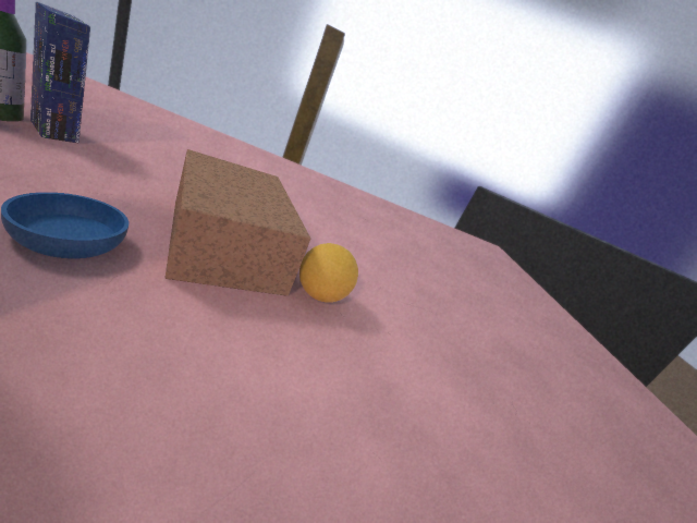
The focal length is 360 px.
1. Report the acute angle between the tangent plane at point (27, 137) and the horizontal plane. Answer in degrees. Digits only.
0
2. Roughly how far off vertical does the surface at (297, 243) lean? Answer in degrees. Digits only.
0
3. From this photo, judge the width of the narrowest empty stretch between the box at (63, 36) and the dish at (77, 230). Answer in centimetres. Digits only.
14.7
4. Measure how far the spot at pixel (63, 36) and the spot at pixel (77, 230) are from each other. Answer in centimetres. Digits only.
19.2
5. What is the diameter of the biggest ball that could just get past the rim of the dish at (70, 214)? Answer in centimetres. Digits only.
5.3
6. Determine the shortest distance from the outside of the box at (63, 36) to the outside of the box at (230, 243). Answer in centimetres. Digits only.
12.1
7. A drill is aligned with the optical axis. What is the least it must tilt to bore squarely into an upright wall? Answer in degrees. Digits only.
23
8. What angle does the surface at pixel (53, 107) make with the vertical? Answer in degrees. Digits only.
0
